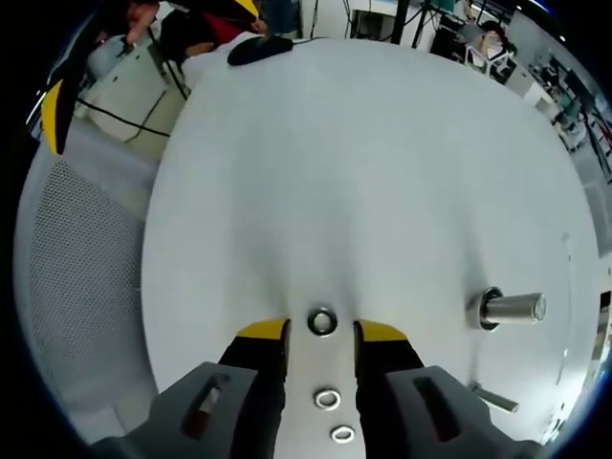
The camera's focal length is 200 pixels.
How far away from the viewer does pixel (367, 180) sit, in inches? Reply in plain English.
=> Pixel (367, 180) sits 5.8 inches from the camera.
Would the table at (288, 143) be farther from the viewpoint than the washer at (322, 322)? (yes/no)
=> yes
Would you say pixel (459, 332) is behind pixel (331, 96), depth-wise, from the camera's view? (yes/no)
=> no
Which of pixel (386, 174) and pixel (255, 295) is the camera farther from? Reply in plain English.
=> Ranking pixel (386, 174) and pixel (255, 295) by depth, the farther comes out as pixel (386, 174).
I want to know how far pixel (175, 289) is from the camera. Measure in inches. Reply in plain English.
=> The camera sees pixel (175, 289) at a depth of 4.9 inches.
How far away from the viewer does pixel (479, 200) sit, in inches? Reply in plain English.
=> In this image, the depth of pixel (479, 200) is roughly 5.5 inches.
Taking depth into account, what's the distance between the washer at (322, 322) and the table at (288, 143), in inches? Reply in plain English.
=> The straight-line distance between the washer at (322, 322) and the table at (288, 143) is 5.5 inches.
what is distance between pixel (175, 289) and pixel (367, 180)
Measure in inches. Reply in plain English.
=> Between pixel (175, 289) and pixel (367, 180), the distance is 6.7 inches.
